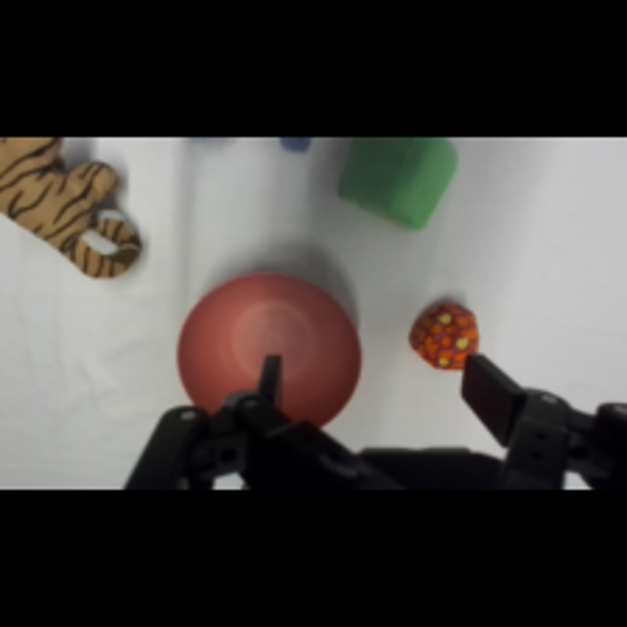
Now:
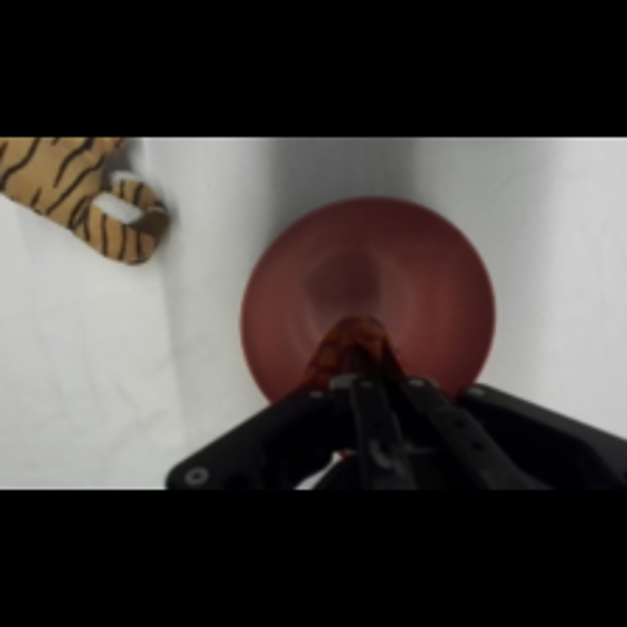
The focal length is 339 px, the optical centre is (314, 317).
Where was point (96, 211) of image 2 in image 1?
[82, 243]
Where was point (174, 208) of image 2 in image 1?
[146, 241]
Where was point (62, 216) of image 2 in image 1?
[56, 242]
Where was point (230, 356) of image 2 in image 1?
[174, 357]
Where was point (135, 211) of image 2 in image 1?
[113, 246]
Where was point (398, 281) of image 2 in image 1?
[310, 324]
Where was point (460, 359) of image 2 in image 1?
[338, 392]
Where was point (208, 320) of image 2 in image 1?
[160, 327]
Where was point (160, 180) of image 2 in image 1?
[138, 217]
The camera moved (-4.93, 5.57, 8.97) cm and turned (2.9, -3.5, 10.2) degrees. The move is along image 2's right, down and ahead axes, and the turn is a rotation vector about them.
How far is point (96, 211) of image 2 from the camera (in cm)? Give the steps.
Match in image 1: (82, 243)
Lens distortion: small
Without the rotation = (82, 243) rotated by (-2.9, 3.5, -10.2) degrees = (105, 302)
Shift in y = 302 - 211 = 91 px
Pixels from centre = 302 - 317 = -15 px
Depth = (focal length * move down - pixels from centre * move ahead) / shift = (339 * 5.57 - (-15) * 8.97) / 91 = (1888.23 - (-134.55)) / 91 = 2022.78 / 91 = 22.2 cm
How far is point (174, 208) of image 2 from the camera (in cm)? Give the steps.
Match in image 1: (146, 241)
Lens distortion: small
Without the rotation = (146, 241) rotated by (-2.9, 3.5, -10.2) degrees = (163, 289)
Shift in y = 289 - 208 = 81 px
Pixels from centre = 289 - 317 = -28 px
Depth = (focal length * move down - pixels from centre * move ahead) / shift = (339 * 5.57 - (-28) * 8.97) / 81 = (1888.23 - (-251.16)) / 81 = 2139.39 / 81 = 26.4 cm
